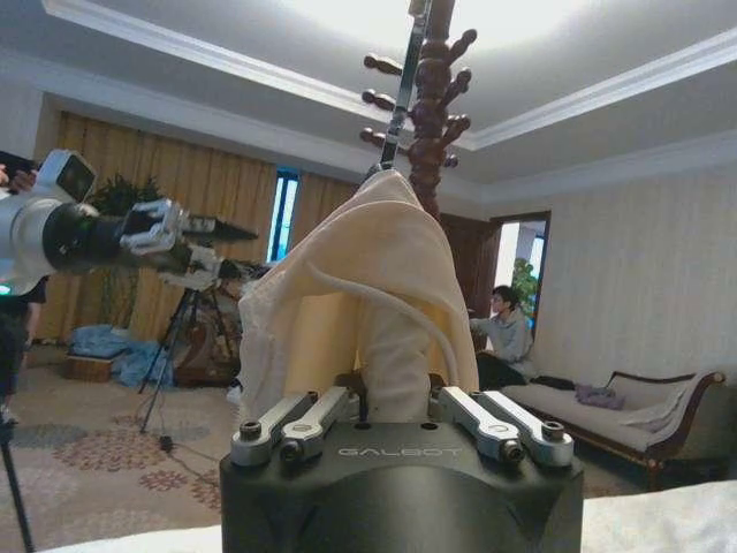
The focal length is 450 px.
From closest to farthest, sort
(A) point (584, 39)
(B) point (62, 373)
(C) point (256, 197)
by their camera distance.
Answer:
(A) point (584, 39) < (B) point (62, 373) < (C) point (256, 197)

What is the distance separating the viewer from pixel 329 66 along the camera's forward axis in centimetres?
334.1

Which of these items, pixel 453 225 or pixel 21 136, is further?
pixel 453 225

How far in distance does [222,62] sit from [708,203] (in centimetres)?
377.3

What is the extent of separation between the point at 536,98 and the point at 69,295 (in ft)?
14.70

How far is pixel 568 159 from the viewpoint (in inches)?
165.65

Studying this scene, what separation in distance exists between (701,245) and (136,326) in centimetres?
497.3

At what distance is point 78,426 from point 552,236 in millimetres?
4326

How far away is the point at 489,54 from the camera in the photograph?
9.454ft

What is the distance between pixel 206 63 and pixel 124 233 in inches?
135.98

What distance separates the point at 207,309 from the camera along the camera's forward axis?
3768 millimetres

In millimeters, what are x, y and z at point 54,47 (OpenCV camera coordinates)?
(-2359, -1765, 3404)

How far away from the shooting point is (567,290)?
14.315 ft

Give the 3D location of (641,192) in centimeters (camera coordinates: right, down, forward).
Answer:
(236.3, -73.1, 379.4)

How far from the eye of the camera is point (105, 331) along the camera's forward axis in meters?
3.67

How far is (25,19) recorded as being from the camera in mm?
3056

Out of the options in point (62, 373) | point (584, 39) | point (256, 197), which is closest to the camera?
point (584, 39)

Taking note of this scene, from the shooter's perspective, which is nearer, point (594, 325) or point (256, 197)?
point (594, 325)

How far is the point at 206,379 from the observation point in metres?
3.72

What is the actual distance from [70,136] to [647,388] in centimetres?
551.5

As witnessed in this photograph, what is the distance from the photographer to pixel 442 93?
3.342 feet

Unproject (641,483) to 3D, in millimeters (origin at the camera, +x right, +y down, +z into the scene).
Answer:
(1837, 1351, 2942)

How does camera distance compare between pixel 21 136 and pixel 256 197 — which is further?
pixel 256 197
